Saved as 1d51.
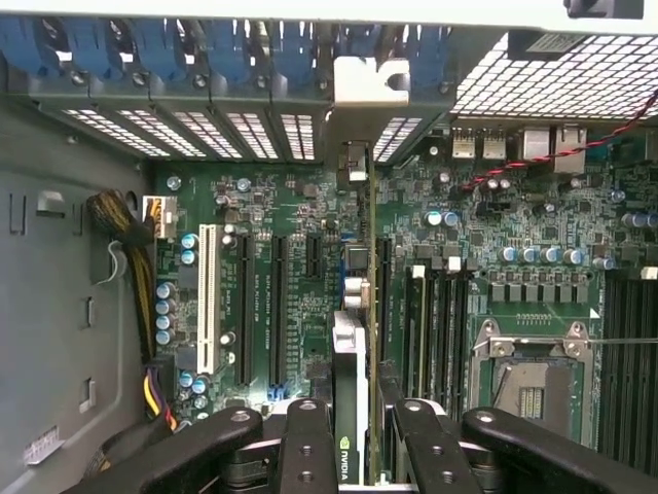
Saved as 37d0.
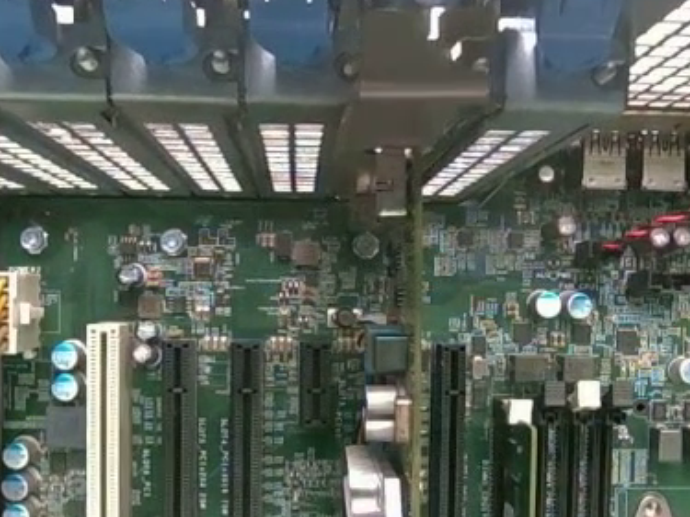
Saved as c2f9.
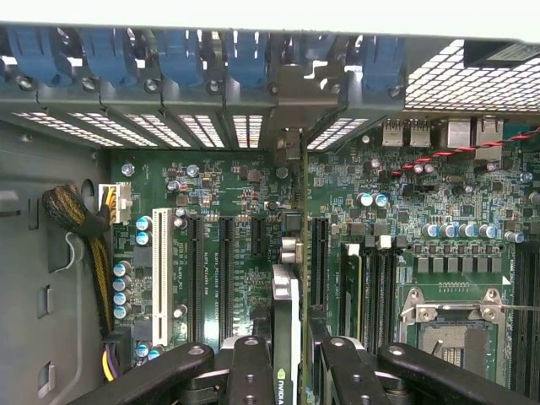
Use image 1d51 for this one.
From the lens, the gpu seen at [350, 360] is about 13.4 centimetres away.
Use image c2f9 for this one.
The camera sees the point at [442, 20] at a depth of 7.1 centimetres.
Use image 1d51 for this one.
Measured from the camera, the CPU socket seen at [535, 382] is 24.7 centimetres away.
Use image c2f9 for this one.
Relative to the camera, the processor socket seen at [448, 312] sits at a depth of 22.7 centimetres.
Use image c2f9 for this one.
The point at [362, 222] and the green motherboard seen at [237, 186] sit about 8.7 centimetres from each other.
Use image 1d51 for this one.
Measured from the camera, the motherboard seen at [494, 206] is 23.3 centimetres away.
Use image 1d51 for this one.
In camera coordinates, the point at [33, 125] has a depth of 14.7 centimetres.
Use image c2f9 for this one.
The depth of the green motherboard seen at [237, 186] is 22.0 centimetres.
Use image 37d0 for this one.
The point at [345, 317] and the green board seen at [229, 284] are 3.7 centimetres apart.
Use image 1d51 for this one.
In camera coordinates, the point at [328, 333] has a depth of 24.5 centimetres.
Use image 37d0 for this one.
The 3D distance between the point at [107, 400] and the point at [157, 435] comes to 2.0 centimetres.
